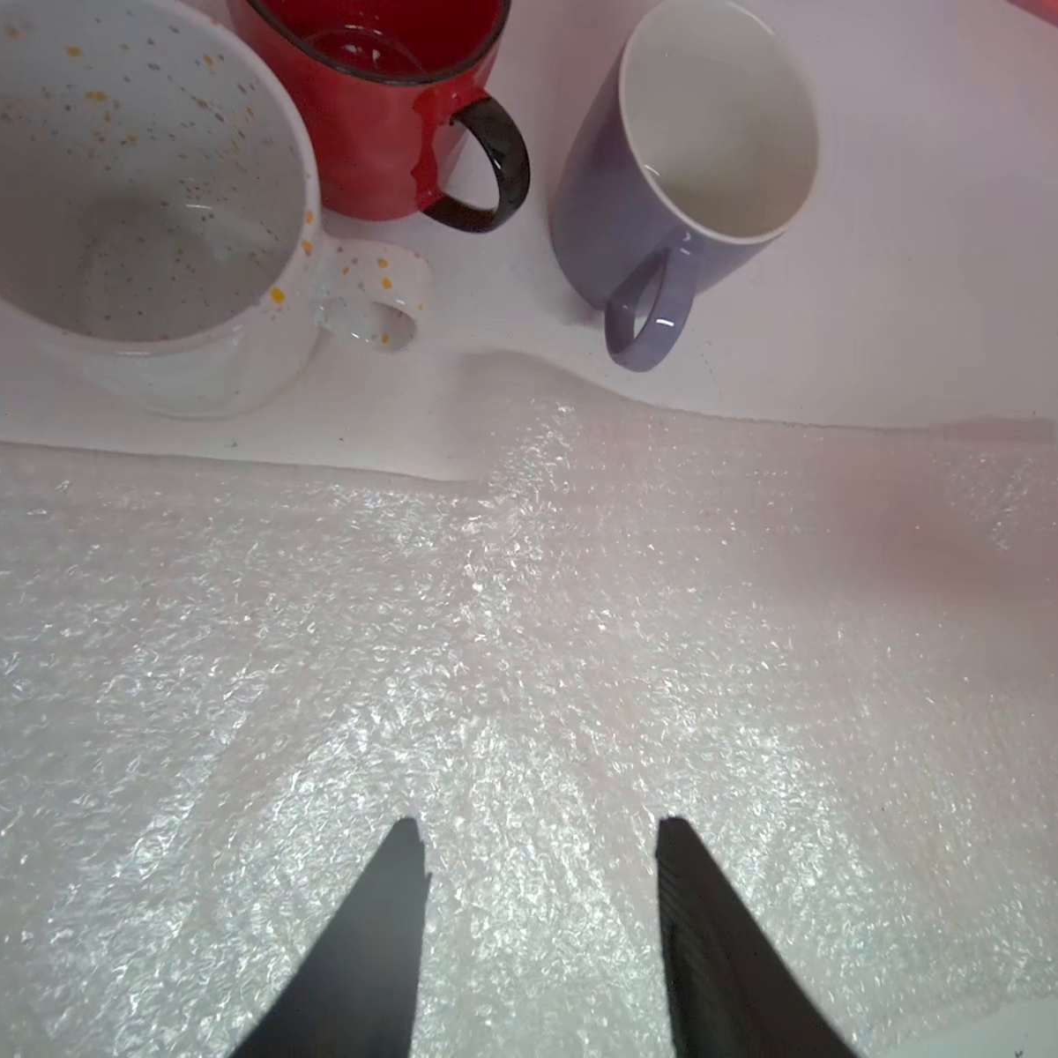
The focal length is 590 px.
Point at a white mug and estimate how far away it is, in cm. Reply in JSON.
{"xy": [108, 163], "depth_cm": 18.9}
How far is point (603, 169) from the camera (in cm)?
22.0
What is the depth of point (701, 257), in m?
0.216
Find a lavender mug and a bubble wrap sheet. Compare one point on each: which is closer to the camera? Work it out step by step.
Lavender mug: pixel (737, 119), depth: about 24.2 cm
Bubble wrap sheet: pixel (85, 696), depth: about 20.7 cm
Comparison: 20.7 < 24.2
Answer: bubble wrap sheet
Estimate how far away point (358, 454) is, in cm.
24.0
